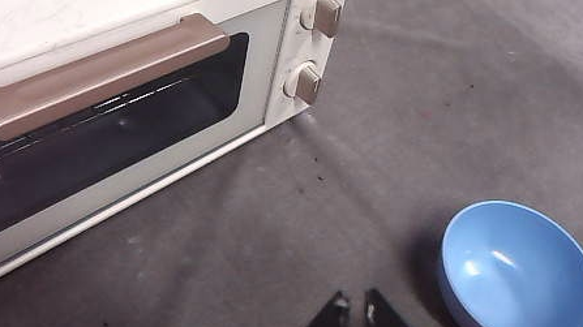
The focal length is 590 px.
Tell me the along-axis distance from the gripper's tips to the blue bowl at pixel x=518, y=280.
34.1 centimeters
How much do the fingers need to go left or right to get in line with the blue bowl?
right by 14.2 centimeters
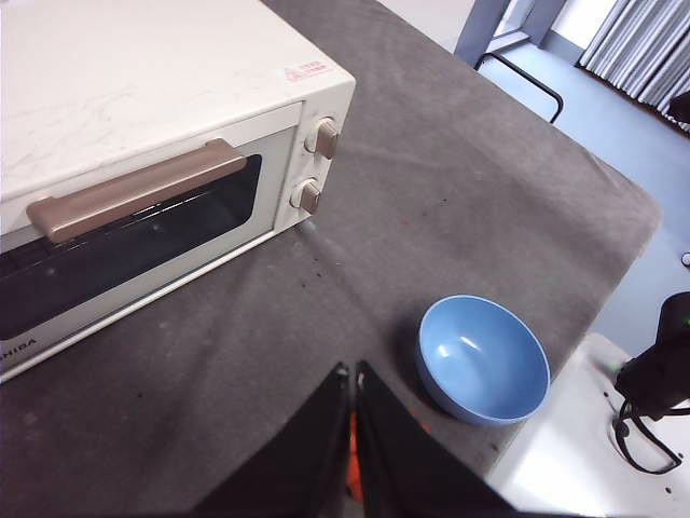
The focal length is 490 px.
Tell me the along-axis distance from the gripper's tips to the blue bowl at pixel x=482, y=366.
33.4 centimeters
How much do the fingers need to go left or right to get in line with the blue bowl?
right by 13.7 centimeters
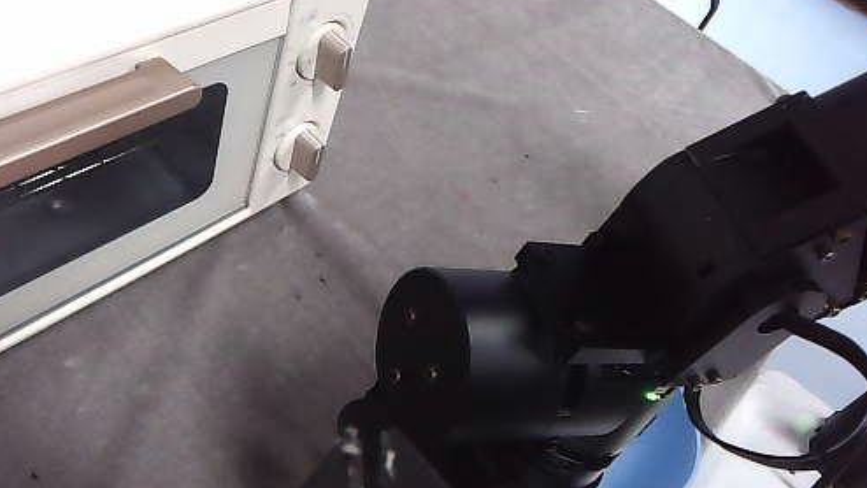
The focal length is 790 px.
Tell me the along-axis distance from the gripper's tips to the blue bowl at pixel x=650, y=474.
29.2 centimeters
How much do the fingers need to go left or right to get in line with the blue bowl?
right by 16.7 centimeters
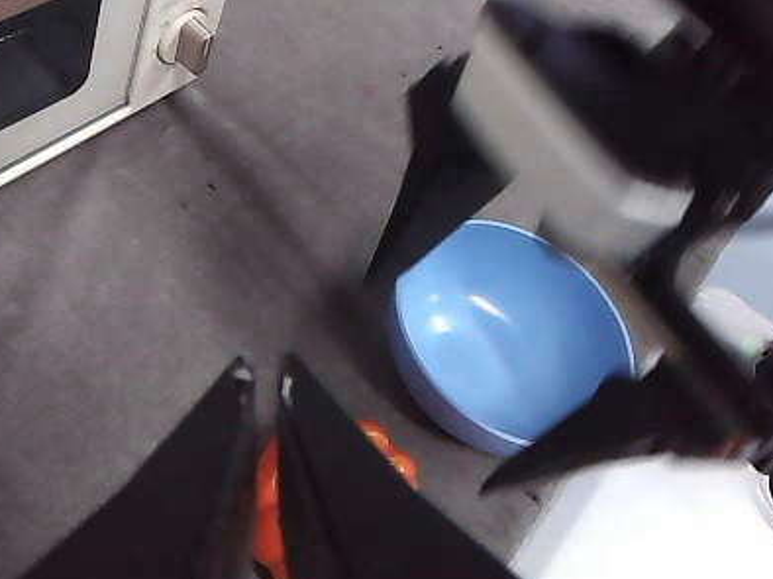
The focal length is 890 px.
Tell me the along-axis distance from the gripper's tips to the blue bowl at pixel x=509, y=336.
34.3 centimeters
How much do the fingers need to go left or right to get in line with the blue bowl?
right by 14.2 centimeters
